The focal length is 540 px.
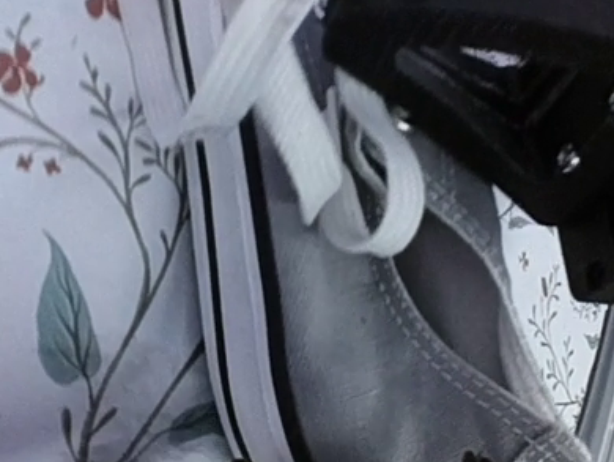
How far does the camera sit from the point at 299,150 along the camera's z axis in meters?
0.111

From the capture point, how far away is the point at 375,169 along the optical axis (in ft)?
0.396

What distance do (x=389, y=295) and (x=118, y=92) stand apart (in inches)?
3.33

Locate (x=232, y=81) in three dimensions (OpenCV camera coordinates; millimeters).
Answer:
(-15, -30, 105)

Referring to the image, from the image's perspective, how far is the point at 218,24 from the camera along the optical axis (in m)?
0.122

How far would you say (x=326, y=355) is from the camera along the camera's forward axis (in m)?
0.117

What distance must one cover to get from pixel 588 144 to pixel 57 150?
12.0 centimetres

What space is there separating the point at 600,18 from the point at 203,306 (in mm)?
105

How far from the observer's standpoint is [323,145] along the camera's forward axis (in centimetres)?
11.2

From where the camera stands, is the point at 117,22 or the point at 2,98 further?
the point at 117,22

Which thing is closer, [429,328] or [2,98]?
[2,98]

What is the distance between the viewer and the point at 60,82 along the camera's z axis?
117 mm

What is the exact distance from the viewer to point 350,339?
0.399ft

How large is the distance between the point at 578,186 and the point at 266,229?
7.4cm

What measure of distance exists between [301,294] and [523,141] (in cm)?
6.6

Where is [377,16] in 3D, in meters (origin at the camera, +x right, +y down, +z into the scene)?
(0.013, -0.042, 0.098)

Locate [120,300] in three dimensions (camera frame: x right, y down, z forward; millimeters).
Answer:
(-43, 16, 117)

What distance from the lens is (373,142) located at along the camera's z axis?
120 mm

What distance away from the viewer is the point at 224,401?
117 millimetres

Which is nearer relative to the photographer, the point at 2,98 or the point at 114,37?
the point at 2,98
